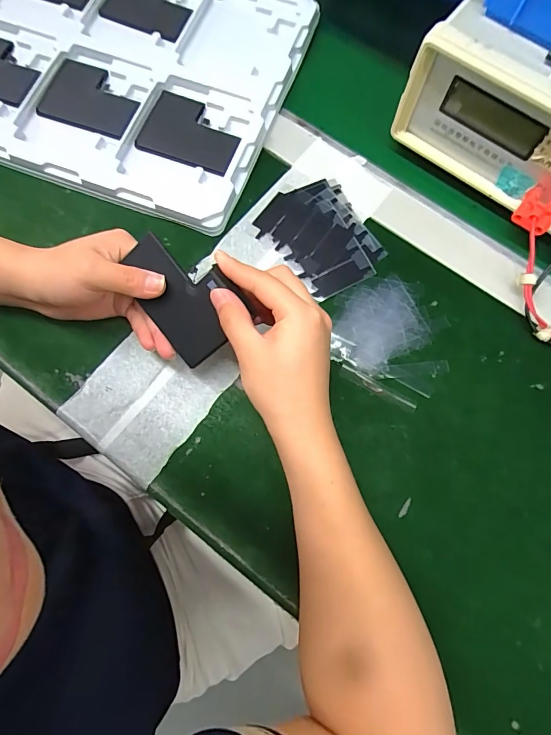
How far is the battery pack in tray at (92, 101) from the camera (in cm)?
37.9
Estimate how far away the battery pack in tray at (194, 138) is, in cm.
37.5
